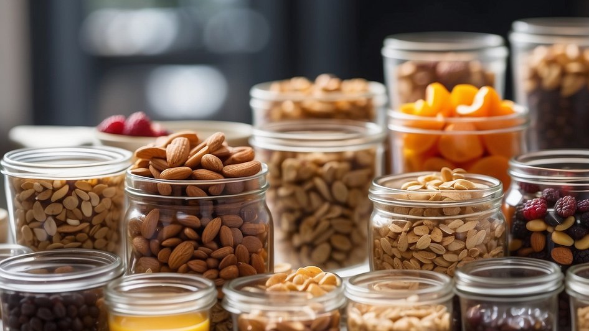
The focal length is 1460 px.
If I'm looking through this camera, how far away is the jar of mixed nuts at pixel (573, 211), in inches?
40.9 in.
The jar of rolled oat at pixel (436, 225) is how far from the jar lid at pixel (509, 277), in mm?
approx 65 mm
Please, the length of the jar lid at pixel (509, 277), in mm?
I'd put the jar lid at pixel (509, 277) at 74 mm.
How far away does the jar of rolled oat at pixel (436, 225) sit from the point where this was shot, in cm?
Maybe 102.6 cm.
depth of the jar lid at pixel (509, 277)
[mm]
Its depth is about 1003 mm.
